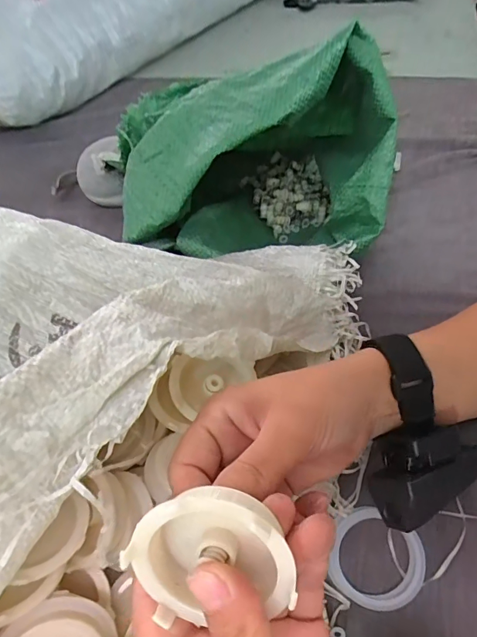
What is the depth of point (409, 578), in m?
0.259
